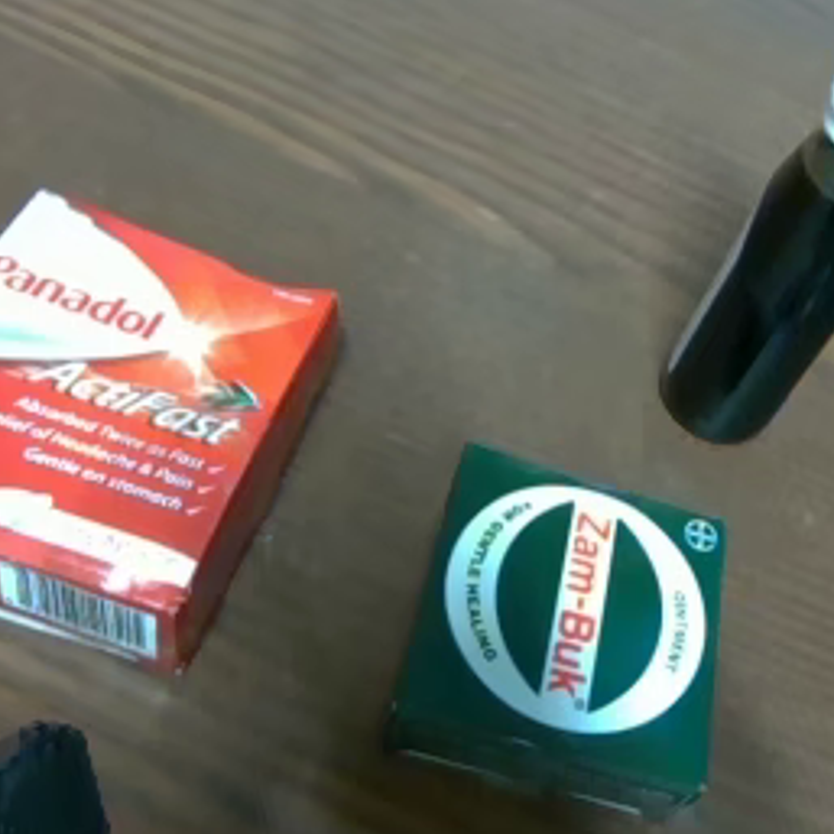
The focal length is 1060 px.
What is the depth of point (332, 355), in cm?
26.9
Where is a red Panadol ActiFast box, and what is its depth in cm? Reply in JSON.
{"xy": [40, 481], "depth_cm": 19.4}
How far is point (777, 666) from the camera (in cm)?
25.1
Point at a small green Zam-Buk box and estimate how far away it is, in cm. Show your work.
Position in the image: (553, 702)
Endpoints: (422, 594), (713, 675)
Size in pixels = √((713 - 422)² + (675 - 594)²) = 302 px
Physical size ≈ 6.2 cm
Depth = focal length · physical size / size in pixels = 1060 · 6.2 / 302 = 21.8 cm
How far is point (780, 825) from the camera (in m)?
0.227
